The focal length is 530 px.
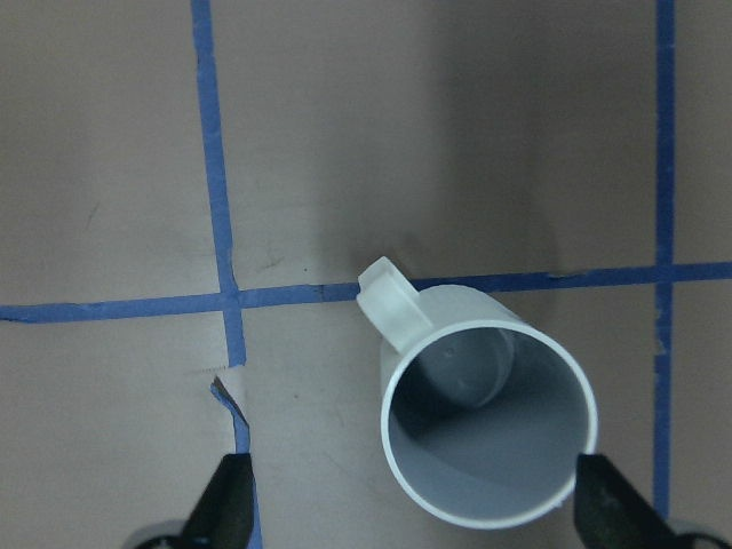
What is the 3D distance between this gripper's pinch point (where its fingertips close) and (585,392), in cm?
8.5

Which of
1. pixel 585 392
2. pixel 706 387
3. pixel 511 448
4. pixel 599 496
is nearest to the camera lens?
pixel 599 496

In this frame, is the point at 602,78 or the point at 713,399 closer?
the point at 602,78

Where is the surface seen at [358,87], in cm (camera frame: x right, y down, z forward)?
(-0.5, -9.9, 27.7)

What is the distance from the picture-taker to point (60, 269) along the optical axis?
11.31 inches

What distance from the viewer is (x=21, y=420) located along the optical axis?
0.299m

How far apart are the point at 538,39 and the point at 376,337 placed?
18.0 cm

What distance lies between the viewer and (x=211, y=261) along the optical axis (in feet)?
0.947

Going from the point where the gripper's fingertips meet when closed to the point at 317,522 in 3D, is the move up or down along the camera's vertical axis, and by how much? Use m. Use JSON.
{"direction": "down", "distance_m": 0.087}

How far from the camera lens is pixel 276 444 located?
30.5 cm

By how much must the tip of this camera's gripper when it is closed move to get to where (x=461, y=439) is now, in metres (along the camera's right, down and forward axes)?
(0.035, 0.025, 0.109)

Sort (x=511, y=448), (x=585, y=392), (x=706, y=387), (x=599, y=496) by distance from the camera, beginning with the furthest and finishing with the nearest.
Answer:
(x=706, y=387)
(x=511, y=448)
(x=585, y=392)
(x=599, y=496)

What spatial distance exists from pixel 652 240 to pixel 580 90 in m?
0.091

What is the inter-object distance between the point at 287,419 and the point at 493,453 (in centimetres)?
11.7

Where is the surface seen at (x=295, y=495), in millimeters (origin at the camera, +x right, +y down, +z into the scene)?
(-43, 128, 309)

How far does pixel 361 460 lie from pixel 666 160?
23.6cm

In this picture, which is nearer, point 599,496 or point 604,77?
point 599,496

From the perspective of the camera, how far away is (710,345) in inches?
11.83

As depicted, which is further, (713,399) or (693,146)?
(713,399)

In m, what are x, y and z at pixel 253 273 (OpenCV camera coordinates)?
(-0.063, -0.002, 0.290)

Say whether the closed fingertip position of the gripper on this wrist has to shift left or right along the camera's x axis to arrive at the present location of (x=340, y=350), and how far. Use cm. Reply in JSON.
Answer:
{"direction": "left", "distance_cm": 2.9}

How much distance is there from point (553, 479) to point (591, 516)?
3.38 inches

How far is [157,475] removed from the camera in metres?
0.306

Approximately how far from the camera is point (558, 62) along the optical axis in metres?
0.277

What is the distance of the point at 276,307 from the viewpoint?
11.54 inches

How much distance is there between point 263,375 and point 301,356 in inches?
0.95

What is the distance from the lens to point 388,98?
278mm
